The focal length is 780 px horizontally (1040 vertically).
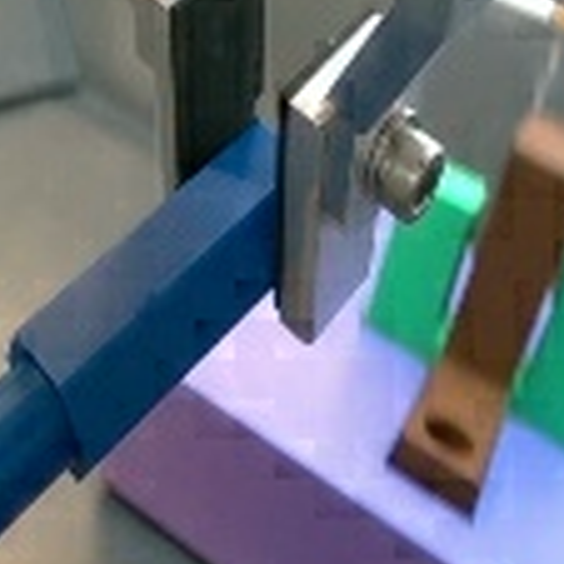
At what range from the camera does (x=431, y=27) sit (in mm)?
124

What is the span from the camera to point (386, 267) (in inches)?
13.63

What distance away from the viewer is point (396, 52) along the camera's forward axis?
0.125m

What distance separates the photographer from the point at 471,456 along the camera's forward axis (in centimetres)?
28.1

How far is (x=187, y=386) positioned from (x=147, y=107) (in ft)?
1.174

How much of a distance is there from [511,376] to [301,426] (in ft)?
0.312

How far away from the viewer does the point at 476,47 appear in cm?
53.1

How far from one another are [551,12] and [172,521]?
1.191ft

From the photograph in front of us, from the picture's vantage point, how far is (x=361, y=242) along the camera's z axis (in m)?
0.147

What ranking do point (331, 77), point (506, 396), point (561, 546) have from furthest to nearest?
1. point (506, 396)
2. point (561, 546)
3. point (331, 77)

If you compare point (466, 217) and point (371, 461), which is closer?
point (371, 461)

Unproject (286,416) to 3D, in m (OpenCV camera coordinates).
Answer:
(0.002, 0.037, 0.281)

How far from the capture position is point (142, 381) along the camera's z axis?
0.427 ft

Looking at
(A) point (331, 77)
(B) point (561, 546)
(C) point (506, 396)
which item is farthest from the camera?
(C) point (506, 396)

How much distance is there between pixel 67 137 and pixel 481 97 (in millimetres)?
281

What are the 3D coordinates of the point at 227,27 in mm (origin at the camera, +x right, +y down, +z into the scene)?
(-10, -34, 145)

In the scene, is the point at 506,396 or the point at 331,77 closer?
the point at 331,77

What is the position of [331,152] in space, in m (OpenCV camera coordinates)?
(0.007, -0.015, 0.124)

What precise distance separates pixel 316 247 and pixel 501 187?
189mm

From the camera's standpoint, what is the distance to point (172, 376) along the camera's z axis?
13.5 centimetres

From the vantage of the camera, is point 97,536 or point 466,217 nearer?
point 97,536

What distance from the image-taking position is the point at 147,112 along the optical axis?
0.604 m

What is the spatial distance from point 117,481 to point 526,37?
35.6 centimetres
